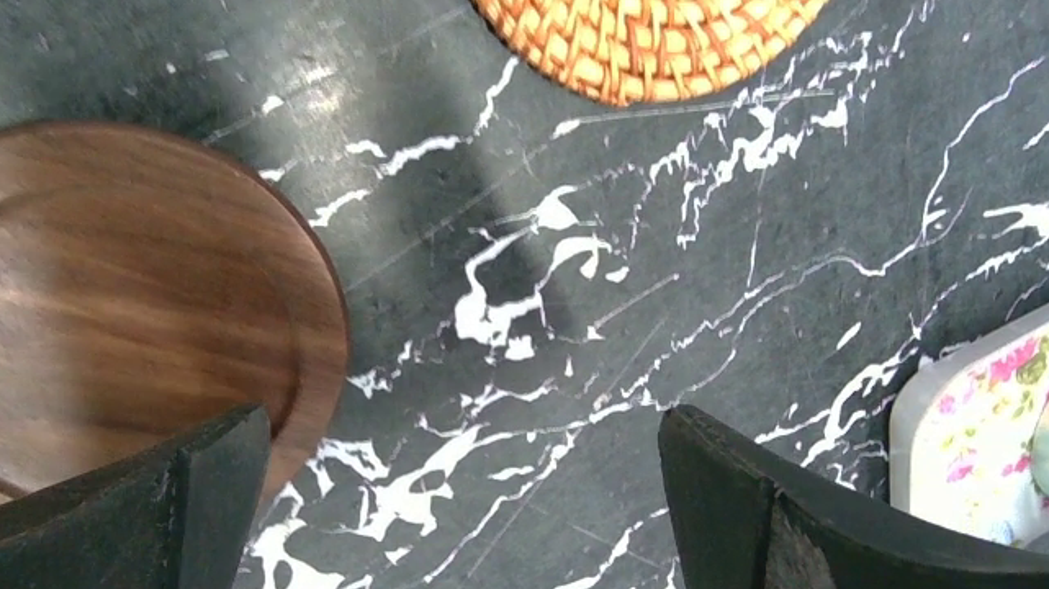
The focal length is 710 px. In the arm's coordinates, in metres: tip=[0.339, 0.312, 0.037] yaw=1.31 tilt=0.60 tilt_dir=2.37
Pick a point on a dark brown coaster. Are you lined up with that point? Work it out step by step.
Dark brown coaster: pixel (87, 287)
Going straight down, the gripper lands at: (430, 375)
Error right in the image ≈ -0.067 m
Error up in the image ≈ 0.030 m
Image right, in the arm's axes = (cos(yaw), sin(yaw)) = (cos(1.31), sin(1.31)) = (0.258, 0.966)
Image up, in the arm's axes = (-sin(yaw), cos(yaw)) = (-0.966, 0.258)
Move = error right × image right + error up × image up = -0.067 × (0.258, 0.966) + 0.030 × (-0.966, 0.258) = (-0.046, -0.057) m
New position = tip + move = (0.339, 0.312) + (-0.046, -0.057) = (0.293, 0.255) m
Distance to move = √((-0.046)² + (-0.057)²) = 0.073 m
Lined up (within 0.02 m)? 0.073 ≥ 0.02, so no
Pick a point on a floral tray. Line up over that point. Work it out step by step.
Floral tray: pixel (969, 408)
Going straight down, the gripper lands at: (430, 375)
Error right in the image ≈ 0.190 m
Error up in the image ≈ -0.039 m
Image right, in the arm's axes = (cos(yaw), sin(yaw)) = (cos(1.31), sin(1.31)) = (0.258, 0.966)
Image up, in the arm's axes = (-sin(yaw), cos(yaw)) = (-0.966, 0.258)
Move = error right × image right + error up × image up = 0.190 × (0.258, 0.966) + (-0.039) × (-0.966, 0.258) = (0.087, 0.173) m
New position = tip + move = (0.339, 0.312) + (0.087, 0.173) = (0.426, 0.485) m
Distance to move = √(0.087² + 0.173²) = 0.194 m
Lined up before the move (within 0.02 m)? 0.194 ≥ 0.02, so no
